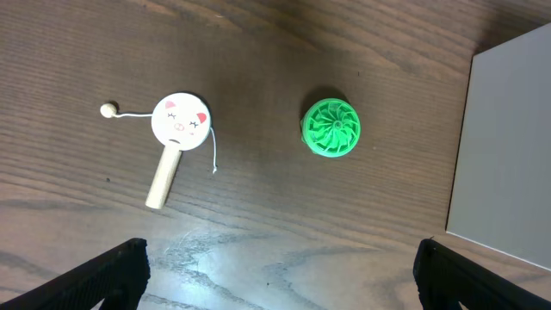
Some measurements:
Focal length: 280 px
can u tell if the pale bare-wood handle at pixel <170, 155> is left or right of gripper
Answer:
left
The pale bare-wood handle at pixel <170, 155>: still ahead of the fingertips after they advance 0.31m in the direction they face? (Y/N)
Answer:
N.
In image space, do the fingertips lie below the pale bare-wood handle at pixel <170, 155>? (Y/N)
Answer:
Y.
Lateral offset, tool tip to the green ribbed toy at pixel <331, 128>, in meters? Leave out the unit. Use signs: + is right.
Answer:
0.05
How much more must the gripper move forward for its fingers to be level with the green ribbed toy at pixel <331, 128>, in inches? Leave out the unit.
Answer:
6
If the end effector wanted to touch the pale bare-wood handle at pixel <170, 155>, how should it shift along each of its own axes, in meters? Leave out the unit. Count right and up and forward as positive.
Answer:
(-0.09, -0.03, 0.14)
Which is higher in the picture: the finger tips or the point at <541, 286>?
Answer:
The finger tips.
